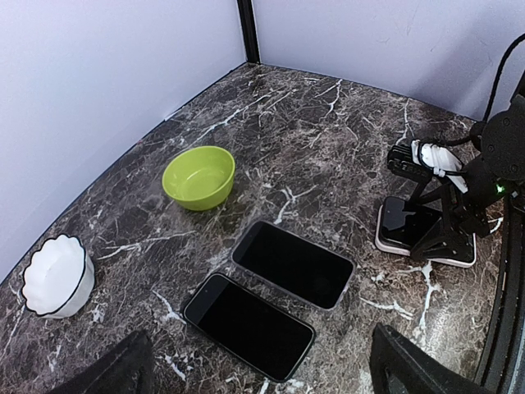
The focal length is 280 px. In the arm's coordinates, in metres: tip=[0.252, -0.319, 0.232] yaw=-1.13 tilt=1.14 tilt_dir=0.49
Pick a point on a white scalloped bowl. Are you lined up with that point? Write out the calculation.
White scalloped bowl: at (59, 277)
Spot straight below the gripper: (287, 383)
Error right in the picture: about -0.352 m
Error up in the picture: about 0.128 m
Picture right, in the arm's axes = (cos(yaw), sin(yaw)) = (cos(-1.13), sin(-1.13)) = (0.427, -0.904)
Picture up, in the arm's axes = (-sin(yaw), cos(yaw)) = (0.904, 0.427)
Move = error right * picture right + error up * picture up = -0.352 * (0.427, -0.904) + 0.128 * (0.904, 0.427) = (-0.035, 0.373) m
Target = tip + move = (0.252, -0.319) + (-0.035, 0.373) = (0.217, 0.054) m
Distance to move = sqrt((-0.035)^2 + 0.373^2) = 0.375 m
Lined up (within 0.02 m)? 0.375 >= 0.02, so no
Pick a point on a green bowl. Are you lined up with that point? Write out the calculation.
Green bowl: at (198, 178)
Spot straight below the gripper: (287, 383)
Error right in the picture: about -0.124 m
Error up in the picture: about 0.304 m
Picture right, in the arm's axes = (cos(yaw), sin(yaw)) = (cos(-1.13), sin(-1.13)) = (0.427, -0.904)
Picture up, in the arm's axes = (-sin(yaw), cos(yaw)) = (0.904, 0.427)
Move = error right * picture right + error up * picture up = -0.124 * (0.427, -0.904) + 0.304 * (0.904, 0.427) = (0.222, 0.242) m
Target = tip + move = (0.252, -0.319) + (0.222, 0.242) = (0.474, -0.077) m
Distance to move = sqrt(0.222^2 + 0.242^2) = 0.328 m
Lined up (within 0.02 m)? 0.328 >= 0.02, so no
